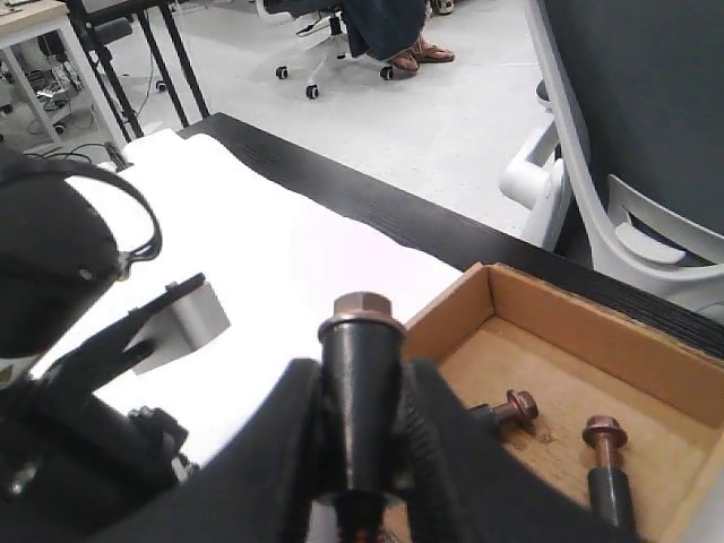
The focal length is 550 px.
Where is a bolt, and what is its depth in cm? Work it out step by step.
Location: (604, 434)
Edges: (603, 466), (606, 417)
Apparent span = √((606 - 603)² + (466 - 417)²) = 49 px
Actual span ≈ 2.4 cm
Distance = focal length · actual span / apparent span = 550 · 2.4 / 49 = 26.9 cm
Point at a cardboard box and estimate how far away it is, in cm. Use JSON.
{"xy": [501, 330], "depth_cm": 35.8}
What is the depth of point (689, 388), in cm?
28.5
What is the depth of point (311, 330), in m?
0.389
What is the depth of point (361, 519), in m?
0.093
